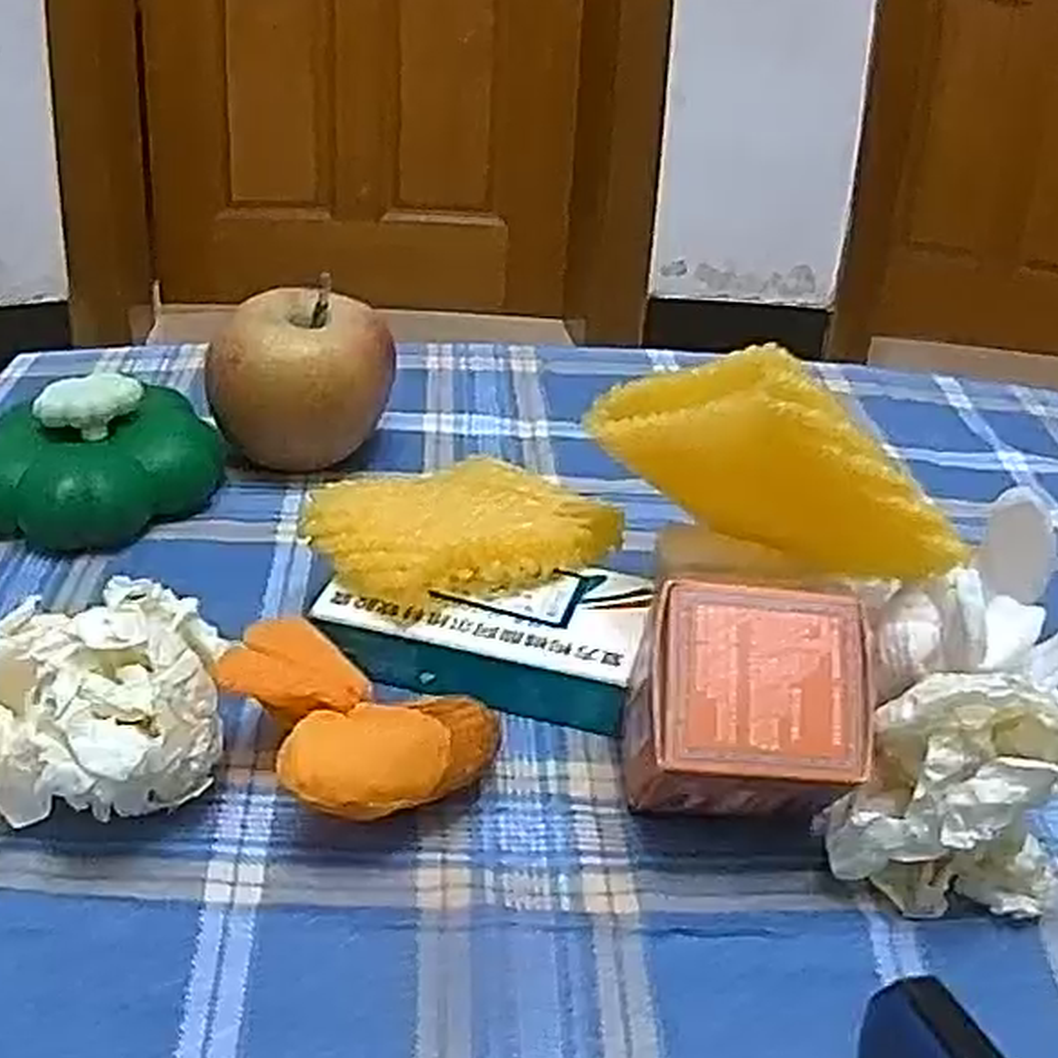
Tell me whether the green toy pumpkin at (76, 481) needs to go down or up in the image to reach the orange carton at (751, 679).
Down.
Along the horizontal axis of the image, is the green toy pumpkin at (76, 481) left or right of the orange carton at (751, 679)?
Left.
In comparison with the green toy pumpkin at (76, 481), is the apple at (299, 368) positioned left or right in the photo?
Right.
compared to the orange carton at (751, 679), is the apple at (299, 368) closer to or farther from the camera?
Farther.
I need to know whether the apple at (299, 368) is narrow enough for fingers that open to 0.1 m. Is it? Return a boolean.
True
